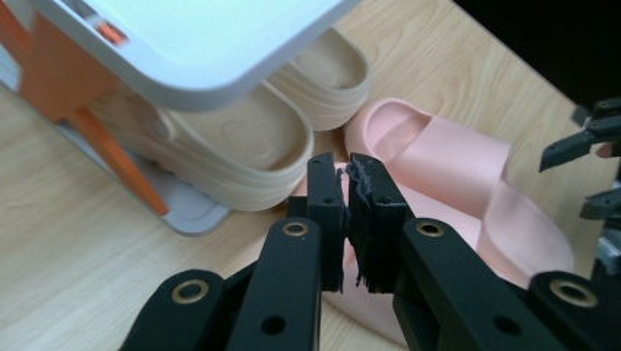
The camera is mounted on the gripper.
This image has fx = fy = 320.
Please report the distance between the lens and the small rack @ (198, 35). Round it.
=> Roughly 11 centimeters from the viewpoint.
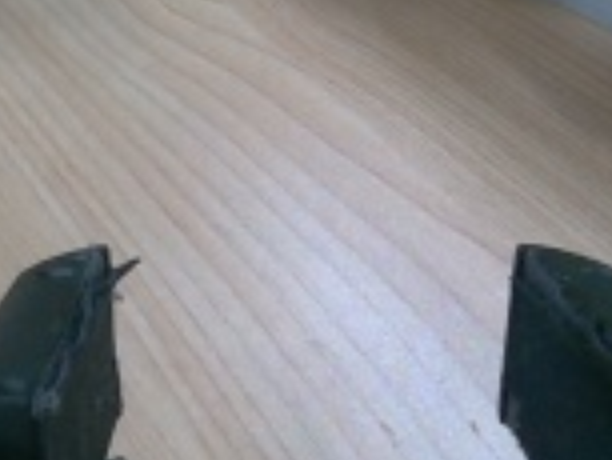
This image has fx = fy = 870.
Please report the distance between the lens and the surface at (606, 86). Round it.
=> Roughly 22 centimeters from the viewpoint.
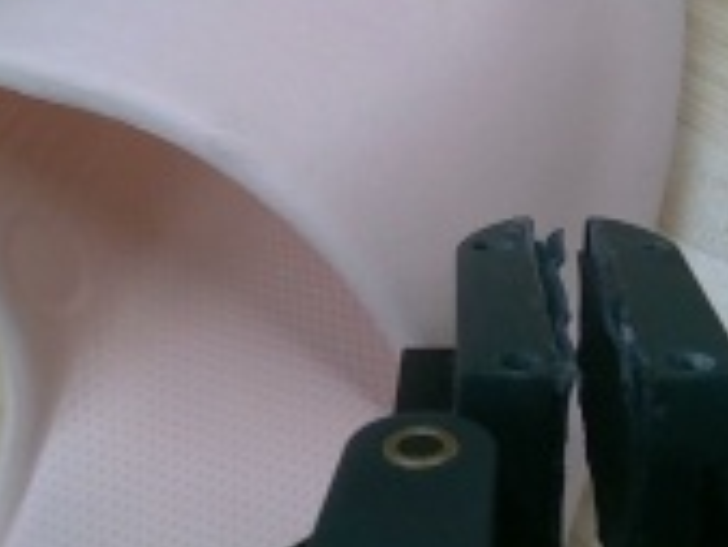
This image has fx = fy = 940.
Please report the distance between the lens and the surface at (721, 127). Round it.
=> Roughly 16 centimeters from the viewpoint.
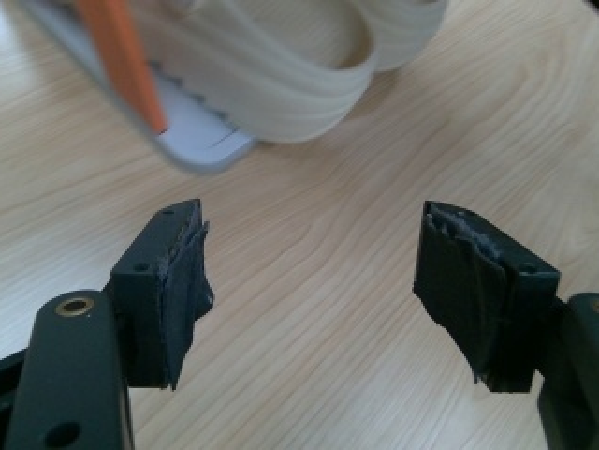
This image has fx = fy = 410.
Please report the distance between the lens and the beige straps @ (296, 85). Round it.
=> Roughly 19 centimeters from the viewpoint.
